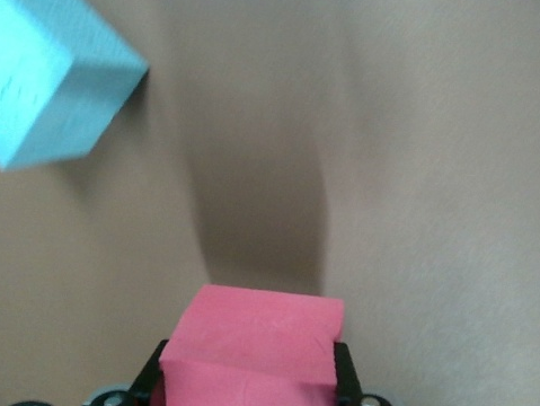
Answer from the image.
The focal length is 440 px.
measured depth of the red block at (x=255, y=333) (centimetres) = 14.6
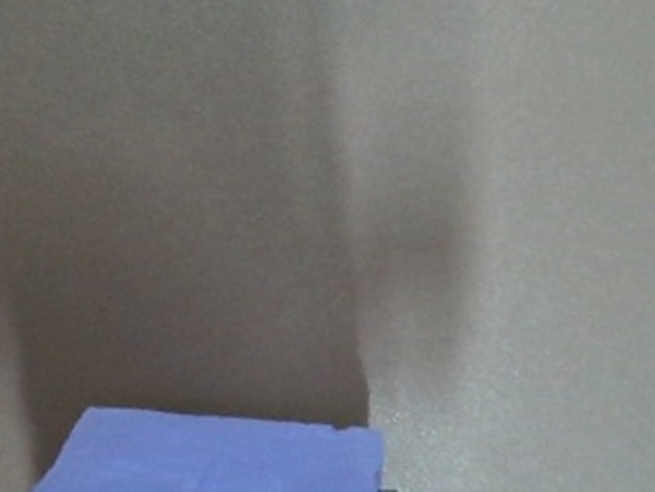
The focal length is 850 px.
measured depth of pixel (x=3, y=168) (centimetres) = 17.1
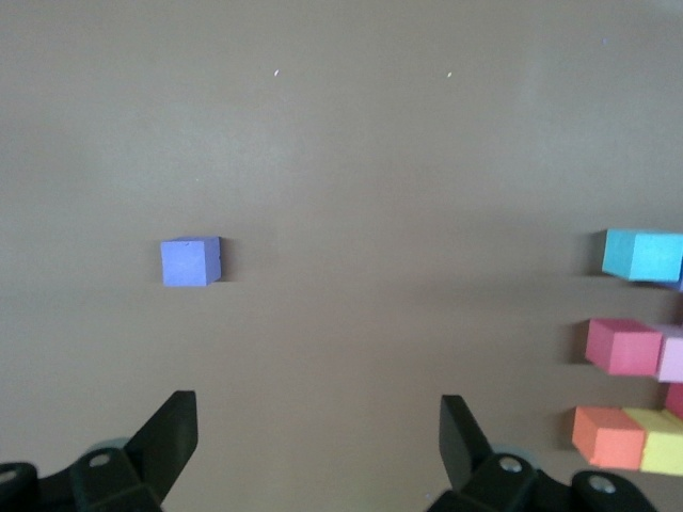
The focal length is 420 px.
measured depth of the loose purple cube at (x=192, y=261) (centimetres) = 54.0
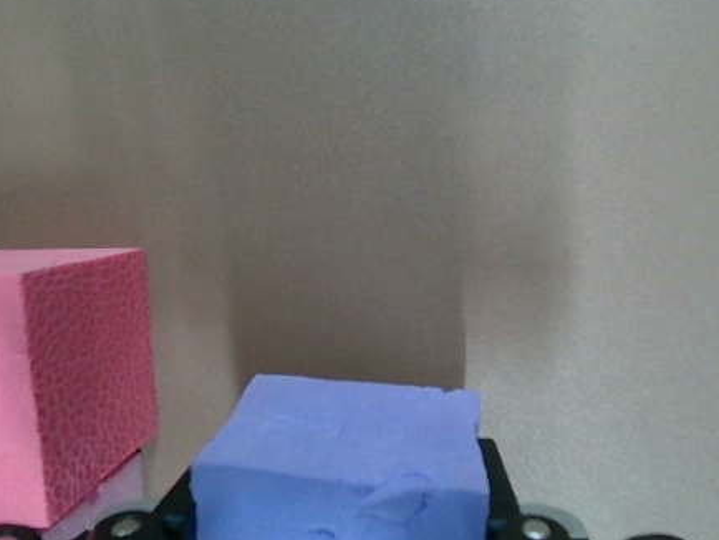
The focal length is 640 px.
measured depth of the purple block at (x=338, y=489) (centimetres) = 12.2
